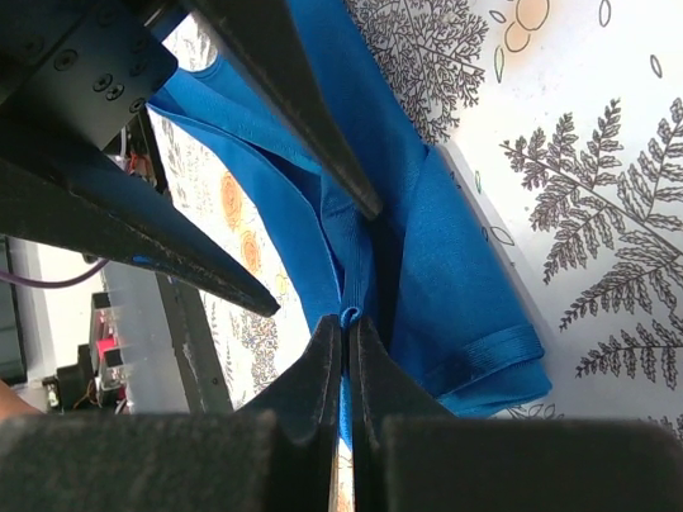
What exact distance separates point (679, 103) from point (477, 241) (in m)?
0.059

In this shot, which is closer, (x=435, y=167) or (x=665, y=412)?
(x=665, y=412)

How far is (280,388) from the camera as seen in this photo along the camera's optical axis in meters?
0.089

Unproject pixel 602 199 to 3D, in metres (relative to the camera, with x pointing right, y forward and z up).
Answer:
(0.062, 0.117, 0.013)

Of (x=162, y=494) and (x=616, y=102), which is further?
(x=616, y=102)

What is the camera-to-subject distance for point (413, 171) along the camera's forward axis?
15.8cm

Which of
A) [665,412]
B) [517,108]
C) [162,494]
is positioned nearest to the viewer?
[162,494]

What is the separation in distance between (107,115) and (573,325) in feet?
0.482

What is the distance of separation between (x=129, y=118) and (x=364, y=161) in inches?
3.07

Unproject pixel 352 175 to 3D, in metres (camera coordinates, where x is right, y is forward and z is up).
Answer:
(0.003, 0.141, 0.023)

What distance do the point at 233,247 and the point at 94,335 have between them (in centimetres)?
75.8

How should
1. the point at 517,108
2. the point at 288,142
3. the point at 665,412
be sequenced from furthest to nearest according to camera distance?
the point at 288,142 → the point at 517,108 → the point at 665,412

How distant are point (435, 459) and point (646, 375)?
0.105 m

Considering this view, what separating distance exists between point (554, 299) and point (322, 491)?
3.90 inches

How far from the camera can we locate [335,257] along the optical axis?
0.174 meters

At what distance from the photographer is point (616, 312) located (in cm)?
11.7

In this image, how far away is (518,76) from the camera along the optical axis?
0.132 metres

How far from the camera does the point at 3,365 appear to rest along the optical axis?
2087 mm

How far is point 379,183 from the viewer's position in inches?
6.52

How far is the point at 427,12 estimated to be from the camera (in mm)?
158

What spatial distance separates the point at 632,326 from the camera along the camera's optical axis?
0.114 m

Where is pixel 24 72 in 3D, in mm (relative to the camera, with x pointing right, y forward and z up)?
(-73, 116, 42)

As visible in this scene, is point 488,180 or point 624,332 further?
point 488,180
